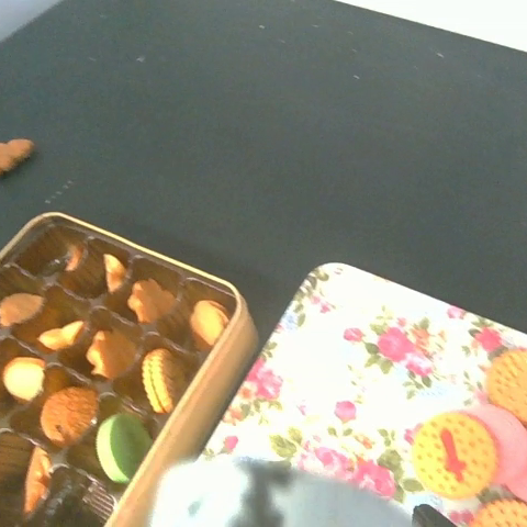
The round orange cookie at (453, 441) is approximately 4.8 cm in width.
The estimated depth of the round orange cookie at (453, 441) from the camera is 27.9 cm.
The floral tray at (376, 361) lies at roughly 32.4 cm from the camera.
